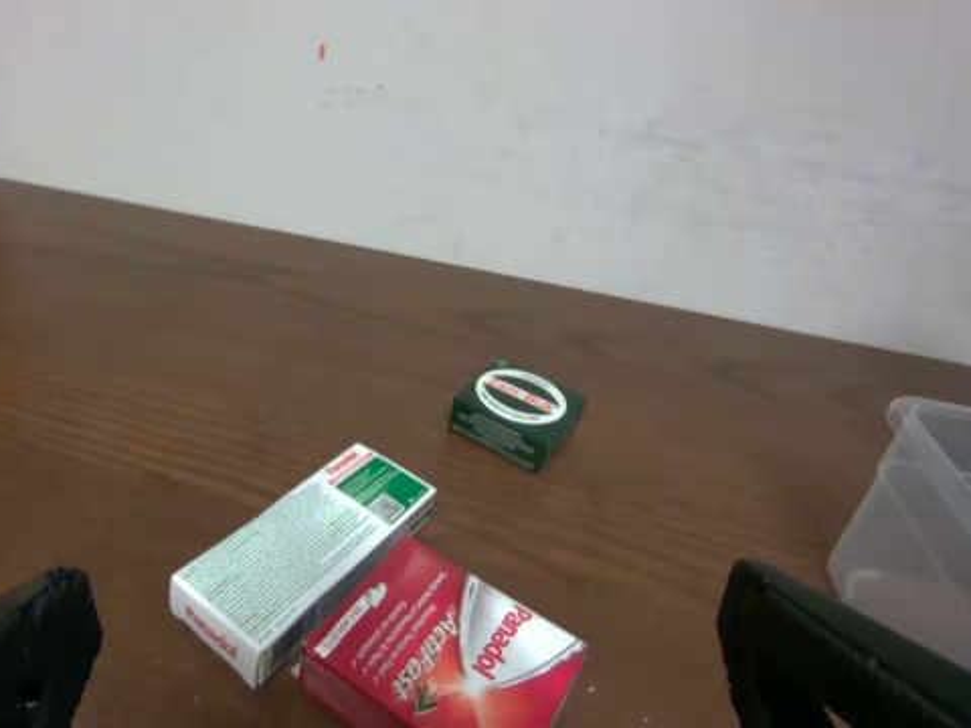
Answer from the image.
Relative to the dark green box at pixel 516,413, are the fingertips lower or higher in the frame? lower
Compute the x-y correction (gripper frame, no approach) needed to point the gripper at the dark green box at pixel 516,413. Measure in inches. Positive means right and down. 2.8, 4.8
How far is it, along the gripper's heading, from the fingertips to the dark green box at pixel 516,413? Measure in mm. 262
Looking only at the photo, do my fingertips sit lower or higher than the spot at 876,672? higher
